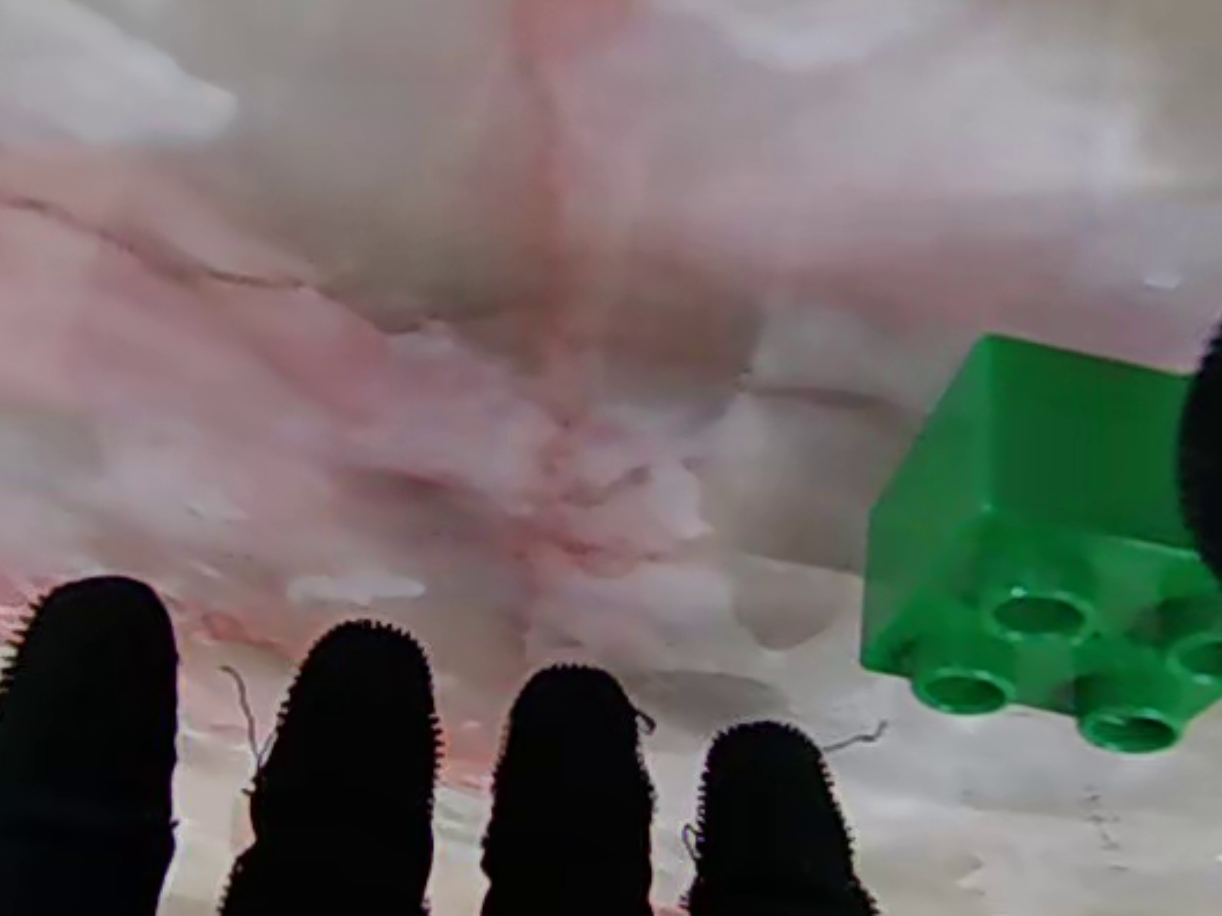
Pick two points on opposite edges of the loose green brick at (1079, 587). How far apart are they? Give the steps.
Real span ≈ 3.3 cm
Opposite edges: (1053, 712), (1127, 363)
Apparent span = √((1127 − 1053)² + (712 − 363)²) = 357 px
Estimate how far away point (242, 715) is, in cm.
23.4
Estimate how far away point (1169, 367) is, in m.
0.112
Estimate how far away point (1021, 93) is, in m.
0.094
